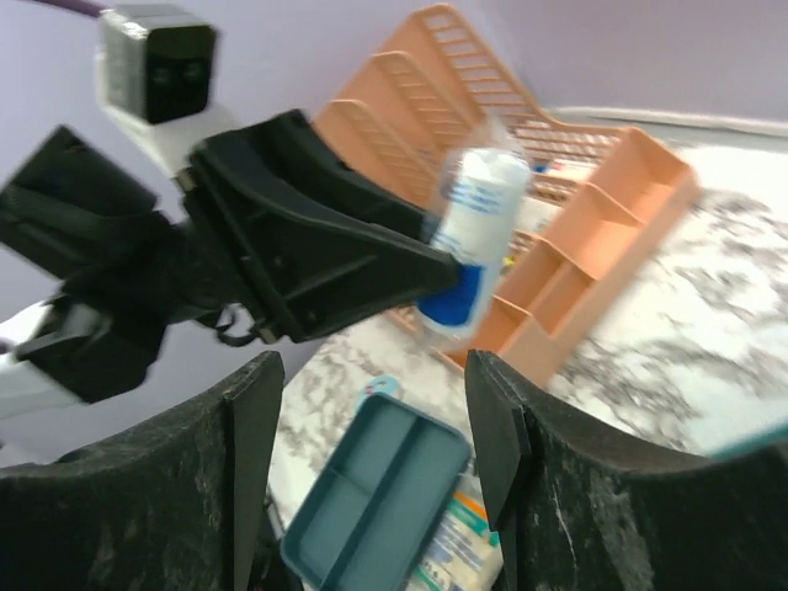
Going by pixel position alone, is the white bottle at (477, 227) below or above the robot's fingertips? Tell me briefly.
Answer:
The white bottle at (477, 227) appears above the robot's fingertips in the photo.
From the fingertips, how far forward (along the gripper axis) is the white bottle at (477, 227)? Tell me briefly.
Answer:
Looks like 5.6 centimeters.
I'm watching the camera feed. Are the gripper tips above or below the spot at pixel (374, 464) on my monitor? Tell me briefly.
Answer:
In the photo, the gripper tips are above the spot at pixel (374, 464).
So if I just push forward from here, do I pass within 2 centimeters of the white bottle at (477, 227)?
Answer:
nope
